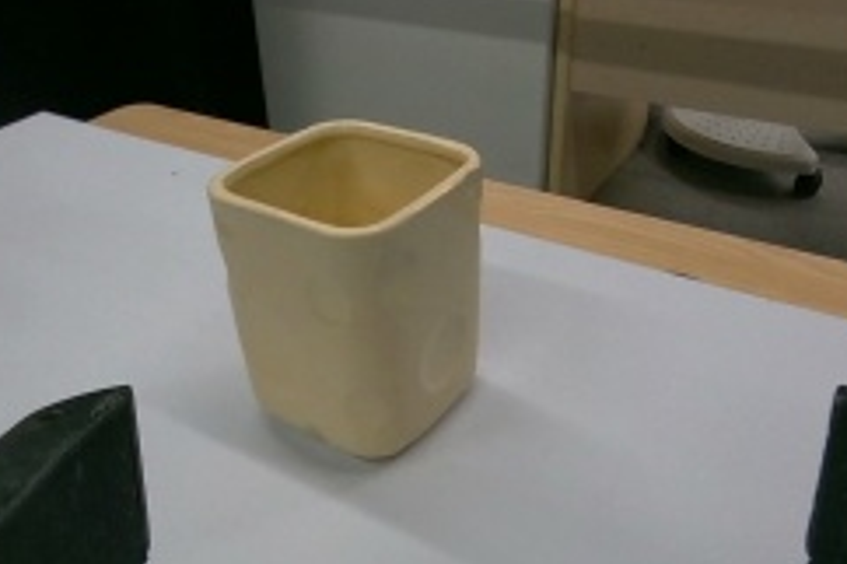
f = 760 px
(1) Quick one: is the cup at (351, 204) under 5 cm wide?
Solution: nope
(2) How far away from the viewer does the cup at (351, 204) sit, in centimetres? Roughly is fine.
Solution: 33 cm
